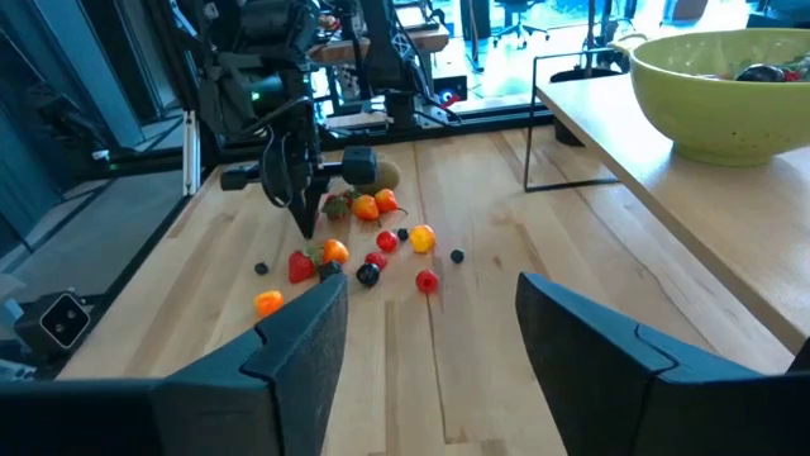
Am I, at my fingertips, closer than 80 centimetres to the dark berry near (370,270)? Yep
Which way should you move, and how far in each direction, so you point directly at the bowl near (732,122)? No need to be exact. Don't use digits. Nineteen centimetres to the right, three centimetres up
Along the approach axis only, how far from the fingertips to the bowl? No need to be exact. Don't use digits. Sixteen centimetres
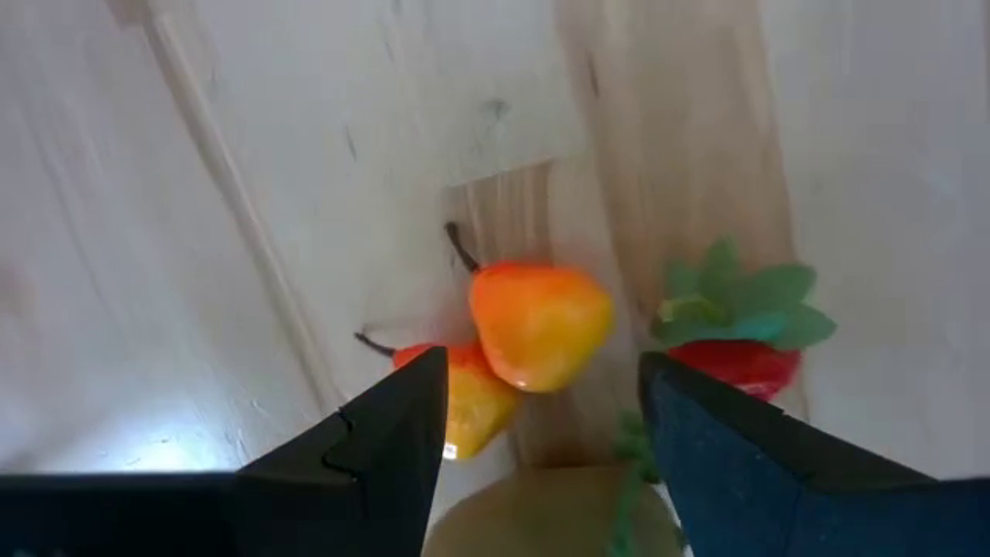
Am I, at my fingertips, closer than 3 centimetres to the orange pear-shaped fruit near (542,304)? Yep
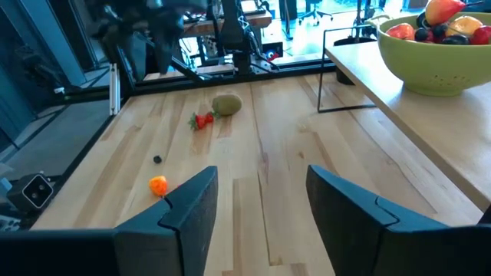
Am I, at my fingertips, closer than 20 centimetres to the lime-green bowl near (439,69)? Nope
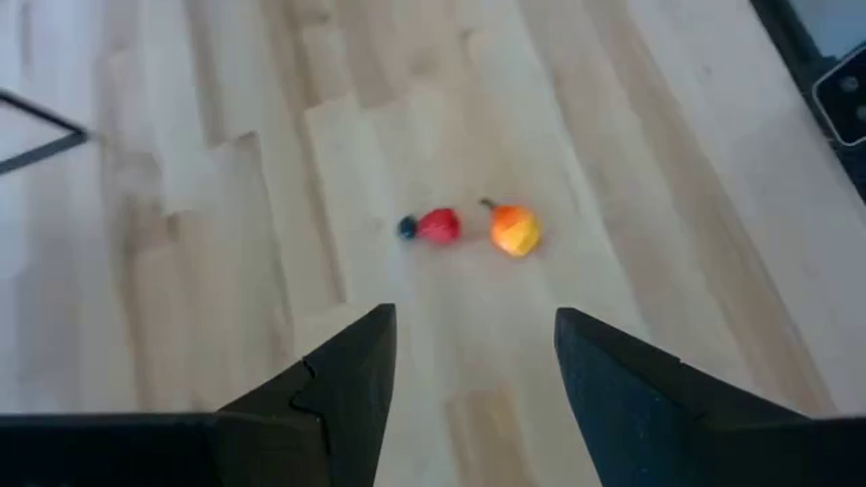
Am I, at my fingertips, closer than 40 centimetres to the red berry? Yep
